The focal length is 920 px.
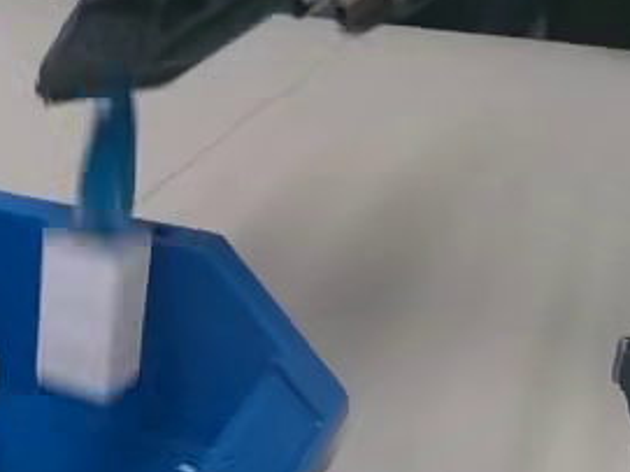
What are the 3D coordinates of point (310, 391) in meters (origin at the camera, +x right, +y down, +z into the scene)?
(-0.002, 0.044, 0.257)

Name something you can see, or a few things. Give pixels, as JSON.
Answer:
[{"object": "blue cable", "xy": [103, 168]}]

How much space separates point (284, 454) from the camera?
9.54 inches

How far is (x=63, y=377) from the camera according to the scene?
0.247m

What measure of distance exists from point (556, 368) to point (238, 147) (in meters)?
0.245

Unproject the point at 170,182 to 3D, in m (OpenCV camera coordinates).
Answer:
(-0.077, -0.028, 0.487)

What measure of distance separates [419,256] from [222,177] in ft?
0.416

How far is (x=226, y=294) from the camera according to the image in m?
0.259

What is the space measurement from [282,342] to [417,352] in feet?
0.356

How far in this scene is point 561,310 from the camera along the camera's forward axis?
0.383 m

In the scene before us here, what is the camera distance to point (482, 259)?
420 mm

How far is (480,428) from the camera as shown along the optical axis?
316 millimetres

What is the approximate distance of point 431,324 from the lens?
373 mm

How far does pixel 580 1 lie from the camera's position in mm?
828
